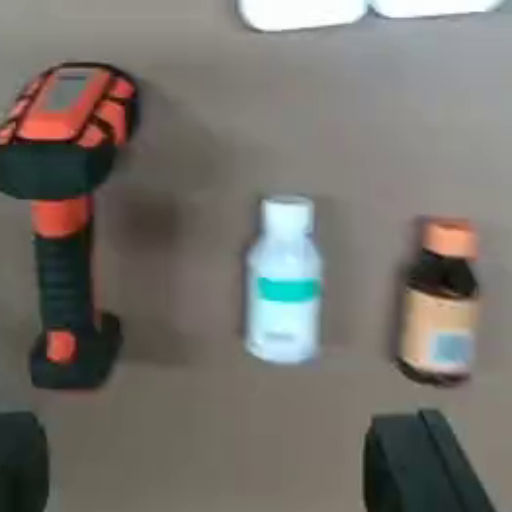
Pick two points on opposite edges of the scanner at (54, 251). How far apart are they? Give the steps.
True size ≈ 19.9 cm
Edges: (44, 388), (69, 63)
Size in pixels = √((69 − 44)² + (388 − 63)²) = 326 px
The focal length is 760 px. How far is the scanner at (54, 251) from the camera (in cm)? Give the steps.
Depth = focal length × true size / size in pixels = 760 × 19.9 / 326 = 46.4 cm
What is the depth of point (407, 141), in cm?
47.4
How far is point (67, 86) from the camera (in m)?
0.451
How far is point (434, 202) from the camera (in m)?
0.481
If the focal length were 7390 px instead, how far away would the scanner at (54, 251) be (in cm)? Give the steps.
Depth = focal length × true size / size in pixels = 7390 × 19.9 / 326 = 451.1 cm
